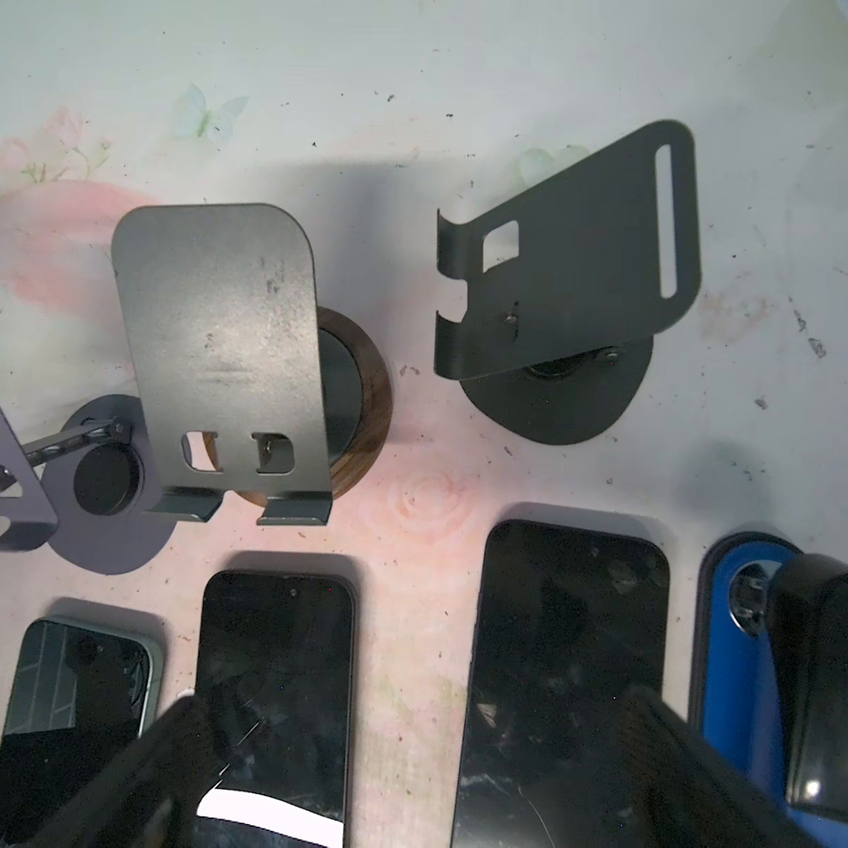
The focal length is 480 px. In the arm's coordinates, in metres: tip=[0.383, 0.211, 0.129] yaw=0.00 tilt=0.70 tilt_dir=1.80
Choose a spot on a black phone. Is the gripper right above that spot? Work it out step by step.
Black phone: at (275, 643)
Where the gripper would land: (453, 628)
Error right in the image ≈ -0.077 m
Error up in the image ≈ -0.007 m
Image right, in the arm's axes = (cos(yaw), sin(yaw)) = (cos(0.00), sin(0.00)) = (1.000, 0.000)
Image up, in the arm's axes = (-sin(yaw), cos(yaw)) = (0.000, 1.000)
Move = error right × image right + error up × image up = -0.077 × (1.000, 0.000) + (-0.007) × (0.000, 1.000) = (-0.077, -0.007) m
Target = tip + move = (0.383, 0.211) + (-0.077, -0.007) = (0.306, 0.204) m
Distance to move = √((-0.077)² + (-0.007)²) = 0.077 m
Lined up (within 0.02 m)? 0.077 ≥ 0.02, so no
